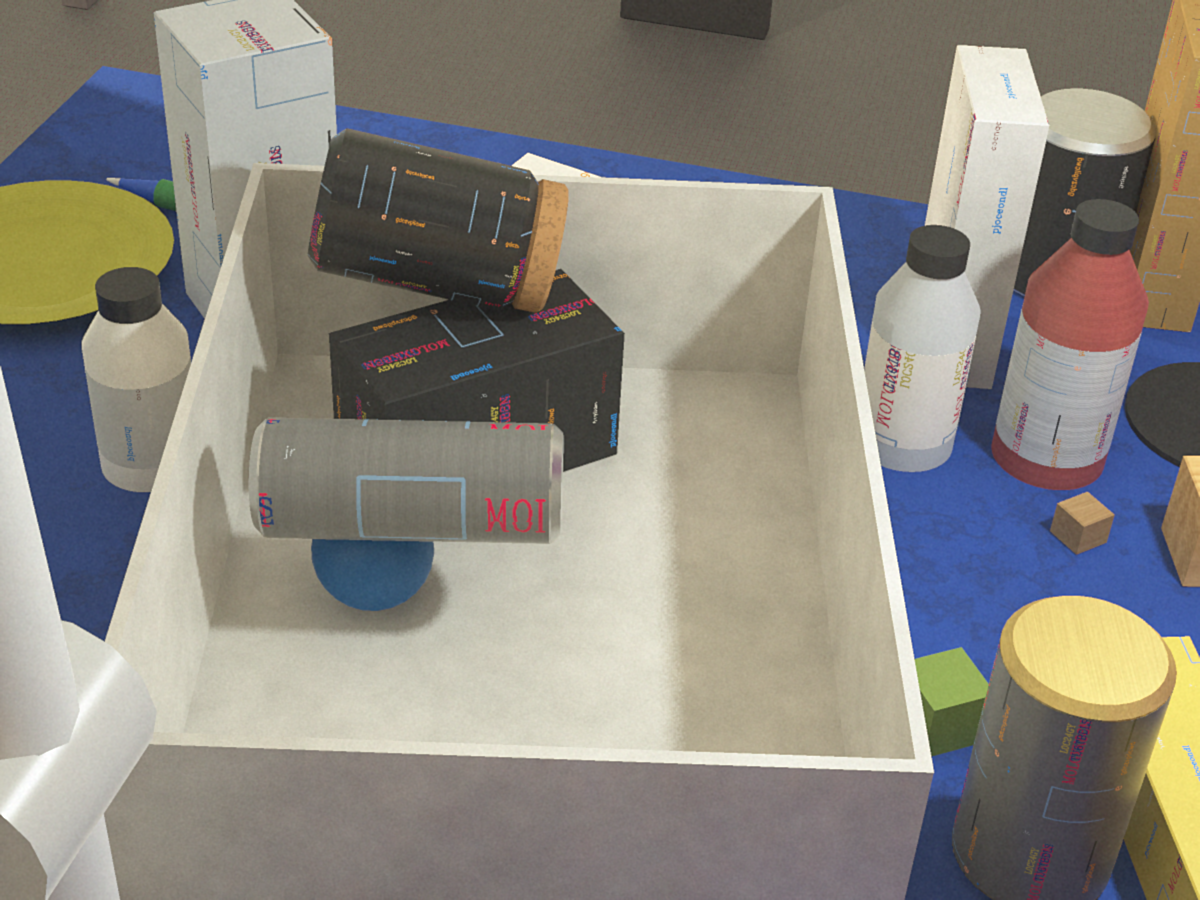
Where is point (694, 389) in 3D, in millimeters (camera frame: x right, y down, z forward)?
(52, -33, 1013)

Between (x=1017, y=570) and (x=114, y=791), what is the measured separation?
504mm

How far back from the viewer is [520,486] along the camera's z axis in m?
0.788

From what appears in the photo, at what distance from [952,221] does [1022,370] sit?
93 millimetres

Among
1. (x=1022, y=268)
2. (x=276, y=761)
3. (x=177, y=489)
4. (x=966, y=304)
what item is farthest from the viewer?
(x=1022, y=268)

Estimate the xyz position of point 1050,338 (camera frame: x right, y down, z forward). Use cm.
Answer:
(22.3, -5.5, 91.2)

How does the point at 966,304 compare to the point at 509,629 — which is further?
the point at 966,304

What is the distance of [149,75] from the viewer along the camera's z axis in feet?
4.183

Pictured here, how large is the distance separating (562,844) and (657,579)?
9.32 inches

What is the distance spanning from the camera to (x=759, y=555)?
908mm

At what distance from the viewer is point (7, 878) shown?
20.65 inches

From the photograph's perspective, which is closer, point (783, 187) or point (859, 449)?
point (859, 449)

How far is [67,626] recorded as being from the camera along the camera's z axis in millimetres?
553

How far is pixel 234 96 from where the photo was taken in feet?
3.069

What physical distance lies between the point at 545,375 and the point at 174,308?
10.59 inches

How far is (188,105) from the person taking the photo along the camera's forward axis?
3.128 ft

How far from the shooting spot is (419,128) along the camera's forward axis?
1.233 meters

